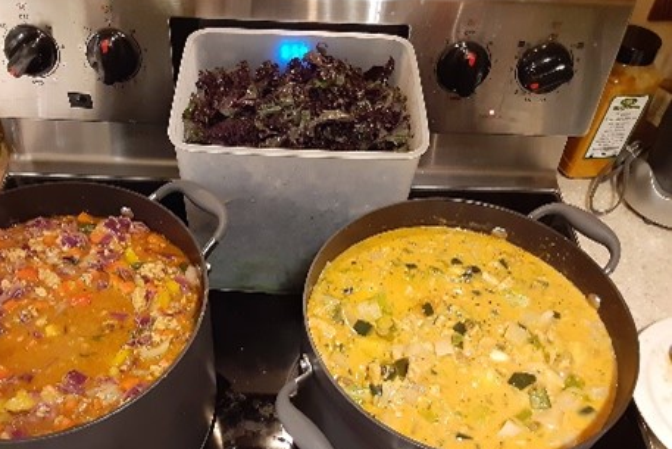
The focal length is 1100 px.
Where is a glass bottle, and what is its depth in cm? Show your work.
Location: (616, 106)
Edge pixels: (580, 177), (653, 33)
Apparent size = sqrt((653 - 580)**2 + (177 - 33)**2) = 161 px
True size ~ 16.3 cm
Distance from the camera = focal length * true size / apparent size = 1100 * 16.3 / 161 = 111.4 cm
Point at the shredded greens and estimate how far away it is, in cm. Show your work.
Location: (300, 106)
Edge pixels: (188, 103), (406, 112)
Apparent size = sqrt((406 - 188)**2 + (112 - 103)**2) = 218 px
True size ~ 19.4 cm
Distance from the camera = focal length * true size / apparent size = 1100 * 19.4 / 218 = 97.9 cm
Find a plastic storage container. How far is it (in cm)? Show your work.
Location: (288, 178)
Edge pixels: (227, 287), (353, 34)
Apparent size = sqrt((353 - 227)**2 + (287 - 34)**2) = 283 px
True size ~ 25.4 cm
Distance from the camera = focal length * true size / apparent size = 1100 * 25.4 / 283 = 98.7 cm
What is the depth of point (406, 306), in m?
0.949
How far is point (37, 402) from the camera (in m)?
0.875
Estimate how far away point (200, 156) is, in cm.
94.3
